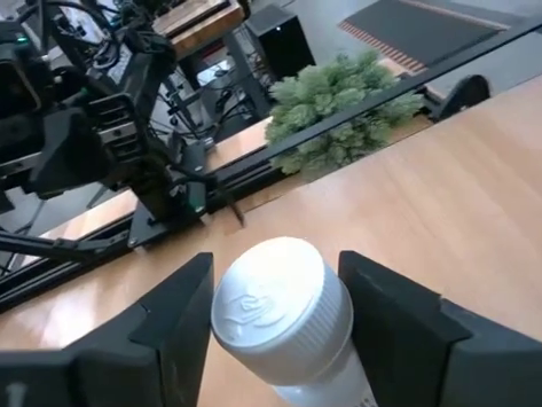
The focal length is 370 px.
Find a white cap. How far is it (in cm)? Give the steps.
Location: (281, 305)
Edges: (232, 265), (336, 355)
Apparent size = sqrt((336 - 232)**2 + (355 - 265)**2) = 138 px
Physical size ~ 3.2 cm
Depth = focal length * physical size / apparent size = 370 * 3.2 / 138 = 8.6 cm
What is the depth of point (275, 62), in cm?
211.8
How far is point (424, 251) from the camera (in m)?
0.16
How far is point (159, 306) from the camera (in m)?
0.07
